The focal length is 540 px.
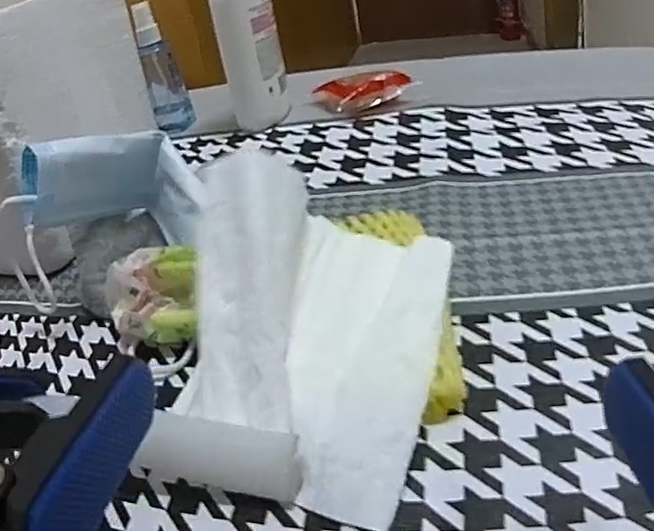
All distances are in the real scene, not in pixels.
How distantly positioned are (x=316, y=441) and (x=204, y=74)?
152.2 cm

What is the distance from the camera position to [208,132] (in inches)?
18.45

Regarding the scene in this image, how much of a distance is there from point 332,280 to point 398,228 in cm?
5.6

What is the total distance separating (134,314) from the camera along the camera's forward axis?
0.23 metres

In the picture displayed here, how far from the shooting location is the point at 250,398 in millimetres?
175

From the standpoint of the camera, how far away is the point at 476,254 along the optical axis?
0.827 feet

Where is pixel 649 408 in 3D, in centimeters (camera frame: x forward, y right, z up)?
(8.6, 5.9, -2.9)

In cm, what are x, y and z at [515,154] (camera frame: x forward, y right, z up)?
(32.8, 12.1, 7.1)

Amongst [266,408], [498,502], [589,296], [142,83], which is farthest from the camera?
[142,83]

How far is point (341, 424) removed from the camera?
168 mm

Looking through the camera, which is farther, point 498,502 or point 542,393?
point 542,393

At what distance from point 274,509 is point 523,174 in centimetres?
23.8

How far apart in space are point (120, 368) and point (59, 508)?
0.121 ft

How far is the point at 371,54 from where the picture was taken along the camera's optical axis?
3453 millimetres

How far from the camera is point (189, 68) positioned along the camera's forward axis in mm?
1496

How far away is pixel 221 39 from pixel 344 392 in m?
0.33

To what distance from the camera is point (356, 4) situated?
359.0 cm

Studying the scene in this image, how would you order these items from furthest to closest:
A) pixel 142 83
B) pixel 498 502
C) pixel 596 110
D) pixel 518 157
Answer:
1. pixel 142 83
2. pixel 596 110
3. pixel 518 157
4. pixel 498 502

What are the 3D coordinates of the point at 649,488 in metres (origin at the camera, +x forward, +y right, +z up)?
(0.081, 0.058, -0.044)

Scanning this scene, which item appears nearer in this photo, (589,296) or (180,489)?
(180,489)

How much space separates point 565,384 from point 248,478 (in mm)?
113

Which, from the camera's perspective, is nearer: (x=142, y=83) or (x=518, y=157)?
(x=518, y=157)

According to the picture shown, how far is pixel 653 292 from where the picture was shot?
0.662ft
